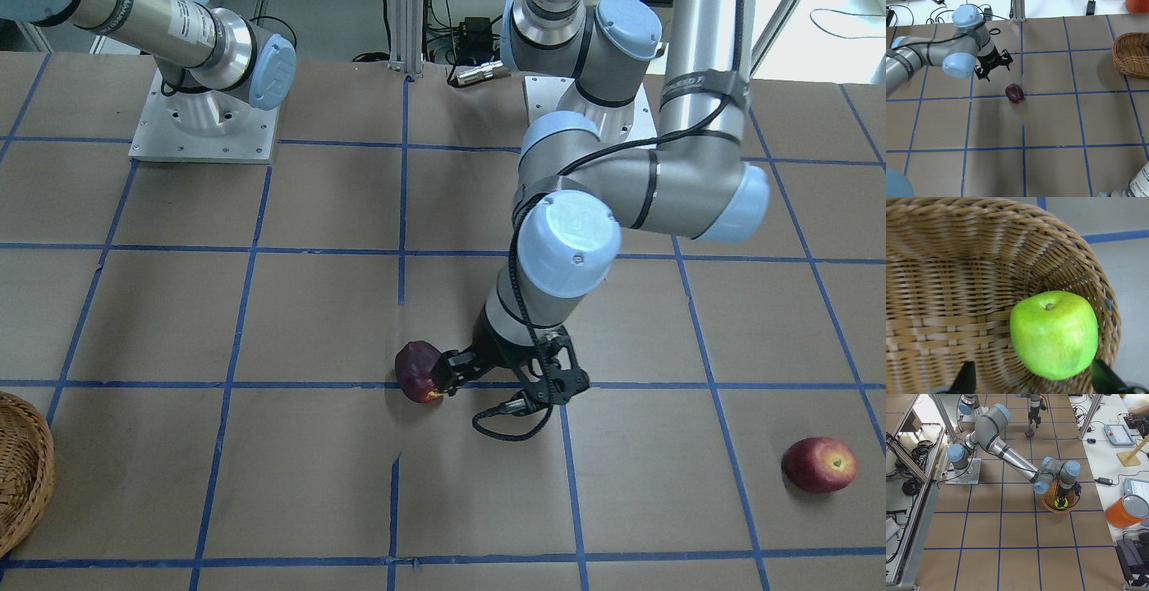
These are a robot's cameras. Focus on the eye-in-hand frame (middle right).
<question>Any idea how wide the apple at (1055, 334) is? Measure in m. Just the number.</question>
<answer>0.076</answer>
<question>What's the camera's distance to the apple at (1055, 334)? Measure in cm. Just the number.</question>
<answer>15.1</answer>
